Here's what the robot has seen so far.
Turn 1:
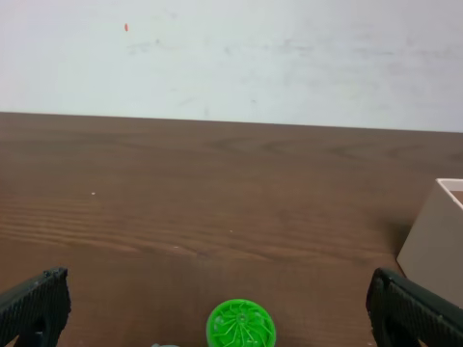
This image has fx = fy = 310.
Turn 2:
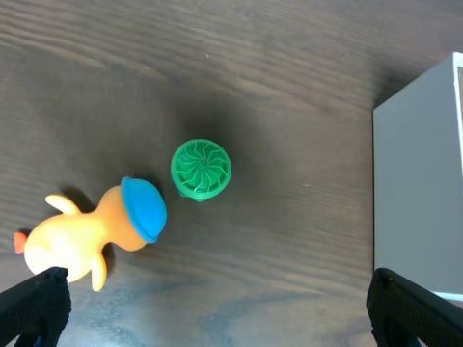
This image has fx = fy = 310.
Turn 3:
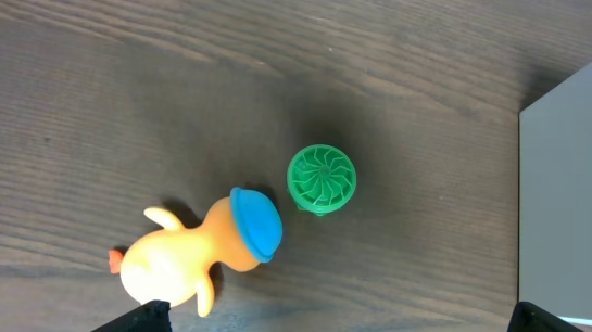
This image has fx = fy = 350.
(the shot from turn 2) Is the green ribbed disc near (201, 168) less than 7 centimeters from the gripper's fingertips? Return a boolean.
false
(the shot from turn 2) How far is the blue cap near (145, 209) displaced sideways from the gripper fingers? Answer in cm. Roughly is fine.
left: 5 centimeters
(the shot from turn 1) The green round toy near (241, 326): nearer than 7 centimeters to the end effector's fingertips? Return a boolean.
false
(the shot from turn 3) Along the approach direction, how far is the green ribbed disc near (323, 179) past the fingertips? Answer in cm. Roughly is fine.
17 centimeters
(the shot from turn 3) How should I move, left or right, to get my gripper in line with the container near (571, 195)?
right
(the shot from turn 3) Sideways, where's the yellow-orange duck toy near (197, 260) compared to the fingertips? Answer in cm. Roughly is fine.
left: 9 centimeters
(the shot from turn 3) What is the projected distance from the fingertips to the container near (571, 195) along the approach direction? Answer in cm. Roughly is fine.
15 centimeters
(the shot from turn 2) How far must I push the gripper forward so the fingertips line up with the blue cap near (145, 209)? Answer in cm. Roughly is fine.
12 centimeters
